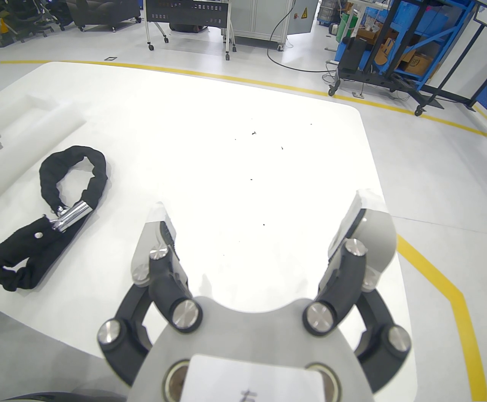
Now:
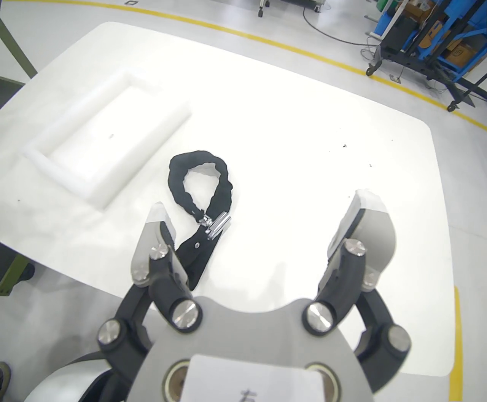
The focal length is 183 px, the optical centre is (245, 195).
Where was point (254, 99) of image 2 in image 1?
[163, 103]
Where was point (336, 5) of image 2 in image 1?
[298, 43]
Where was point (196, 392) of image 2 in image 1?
on the gripper
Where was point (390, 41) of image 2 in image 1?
[345, 63]
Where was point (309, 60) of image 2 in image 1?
[273, 89]
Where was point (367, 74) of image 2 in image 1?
[329, 94]
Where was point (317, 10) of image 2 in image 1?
[280, 49]
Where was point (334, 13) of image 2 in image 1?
[297, 49]
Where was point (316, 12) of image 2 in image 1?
[279, 51]
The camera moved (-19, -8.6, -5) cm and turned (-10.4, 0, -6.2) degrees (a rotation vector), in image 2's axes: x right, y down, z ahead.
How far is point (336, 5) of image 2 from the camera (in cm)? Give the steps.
In image 1: (298, 43)
Lens distortion: too large to triangulate
Estimated depth ≈ 266.8 cm
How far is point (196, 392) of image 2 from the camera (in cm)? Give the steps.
In image 1: it moves with the camera, so can't triangulate
Estimated depth ≈ 4.2 cm
